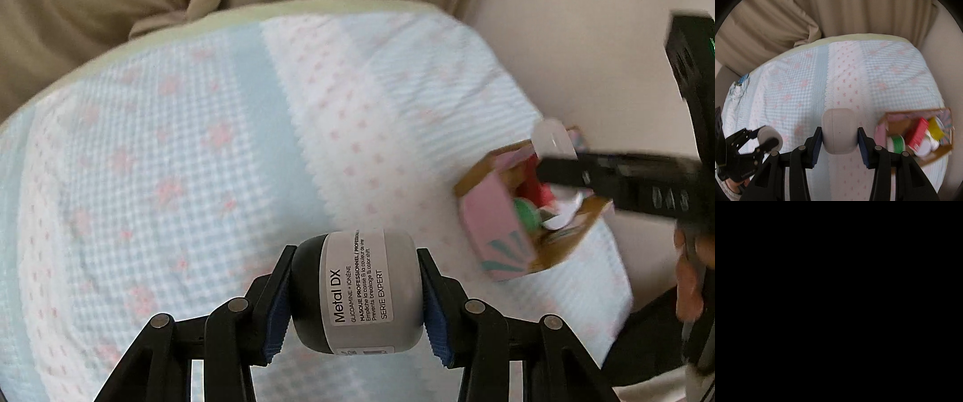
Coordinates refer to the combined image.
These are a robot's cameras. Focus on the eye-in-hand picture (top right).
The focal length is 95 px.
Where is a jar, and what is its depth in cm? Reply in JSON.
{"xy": [768, 132], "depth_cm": 13.3}
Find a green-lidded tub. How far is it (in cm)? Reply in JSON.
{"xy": [898, 144], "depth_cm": 21.1}
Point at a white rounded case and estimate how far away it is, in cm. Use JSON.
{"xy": [840, 131], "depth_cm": 11.3}
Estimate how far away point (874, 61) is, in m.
0.39
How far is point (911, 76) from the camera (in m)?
0.33
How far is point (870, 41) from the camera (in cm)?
44.1
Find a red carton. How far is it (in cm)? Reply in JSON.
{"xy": [916, 134], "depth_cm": 19.4}
